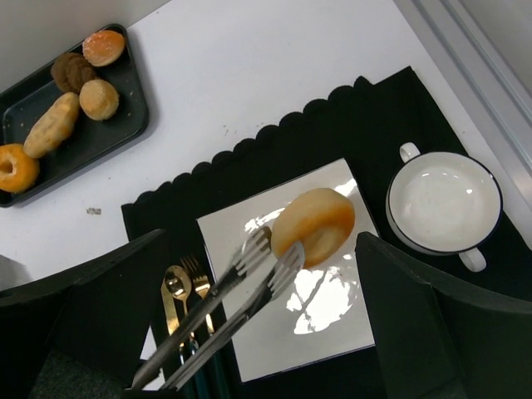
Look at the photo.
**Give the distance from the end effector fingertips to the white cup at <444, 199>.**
Around 11.1 inches.

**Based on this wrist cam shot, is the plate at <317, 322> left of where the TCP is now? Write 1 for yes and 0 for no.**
0

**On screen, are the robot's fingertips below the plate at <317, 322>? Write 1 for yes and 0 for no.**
0.

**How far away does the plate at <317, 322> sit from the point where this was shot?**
Around 15.0 inches.

